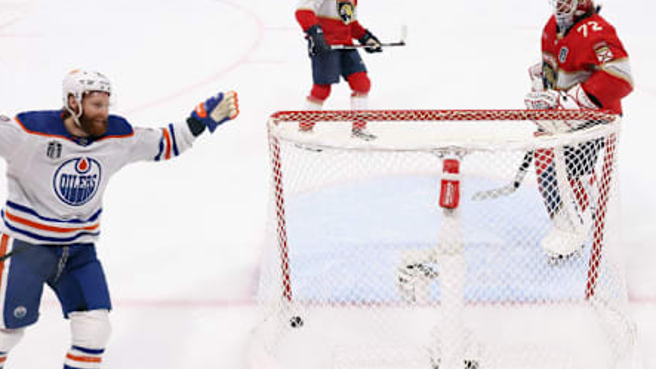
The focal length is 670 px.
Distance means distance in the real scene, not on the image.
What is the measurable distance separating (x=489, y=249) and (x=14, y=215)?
2038 mm

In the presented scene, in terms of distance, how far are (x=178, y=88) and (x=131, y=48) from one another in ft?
4.81

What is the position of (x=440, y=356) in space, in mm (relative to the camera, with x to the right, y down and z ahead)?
(386, 590, 2305)

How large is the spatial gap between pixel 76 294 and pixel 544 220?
229 centimetres

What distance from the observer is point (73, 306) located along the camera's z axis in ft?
6.73

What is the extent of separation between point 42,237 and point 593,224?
84.0 inches

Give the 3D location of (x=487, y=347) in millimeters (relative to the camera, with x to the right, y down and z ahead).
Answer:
(583, 595, 2453)

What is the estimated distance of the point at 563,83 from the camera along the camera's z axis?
9.56 ft

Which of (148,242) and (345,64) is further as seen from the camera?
(345,64)

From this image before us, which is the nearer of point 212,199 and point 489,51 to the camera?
point 212,199

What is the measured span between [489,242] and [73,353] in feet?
6.40

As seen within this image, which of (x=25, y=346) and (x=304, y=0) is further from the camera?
(x=304, y=0)

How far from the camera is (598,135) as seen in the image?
2287mm

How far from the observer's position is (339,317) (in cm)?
269

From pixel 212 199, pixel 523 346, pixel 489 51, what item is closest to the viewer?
pixel 523 346

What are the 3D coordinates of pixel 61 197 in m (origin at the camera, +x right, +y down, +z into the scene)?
(-0.78, 0.04, 1.97)

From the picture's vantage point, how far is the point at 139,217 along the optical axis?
362cm

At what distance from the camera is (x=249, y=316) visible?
2751 millimetres

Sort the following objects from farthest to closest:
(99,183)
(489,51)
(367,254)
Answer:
(489,51) → (367,254) → (99,183)

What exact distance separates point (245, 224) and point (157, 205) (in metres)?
0.57

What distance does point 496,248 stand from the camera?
10.3 ft

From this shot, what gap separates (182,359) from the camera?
251 centimetres

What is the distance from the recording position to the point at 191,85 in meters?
5.65
